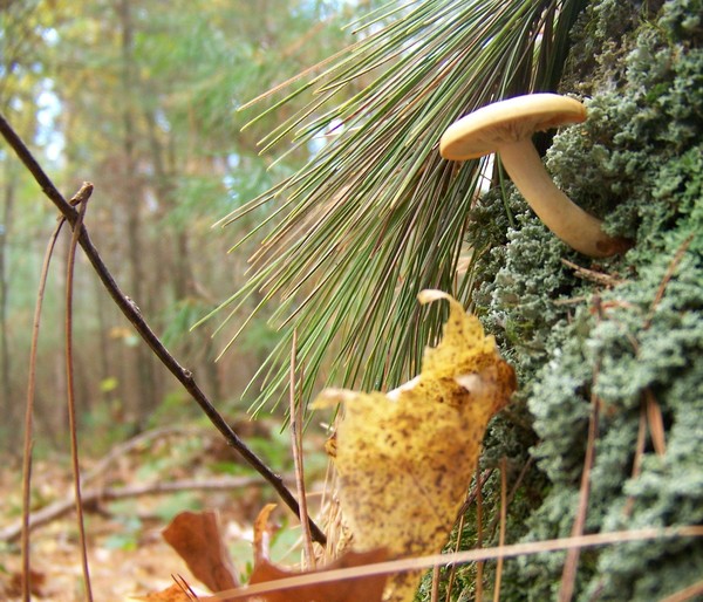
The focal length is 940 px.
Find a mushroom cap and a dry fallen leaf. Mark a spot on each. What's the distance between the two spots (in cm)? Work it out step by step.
Mushroom cap: at (507, 124), depth: about 18.7 cm
Dry fallen leaf: at (418, 443), depth: about 18.1 cm
Offset in the image plane: about 6.5 cm
Depth offset = 18.7 - 18.1 = 0.6 cm
Straight-line distance = sqrt(offset in the image plane^2 + depth offset^2) = sqrt(6.5^2 + 0.6^2) = 6.5 cm
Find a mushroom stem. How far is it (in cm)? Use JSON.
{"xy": [555, 203], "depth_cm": 19.6}
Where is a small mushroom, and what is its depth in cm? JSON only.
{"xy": [529, 164], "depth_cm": 19.5}
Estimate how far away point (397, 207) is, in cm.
22.9
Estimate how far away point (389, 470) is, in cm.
18.0
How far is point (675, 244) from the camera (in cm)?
18.4
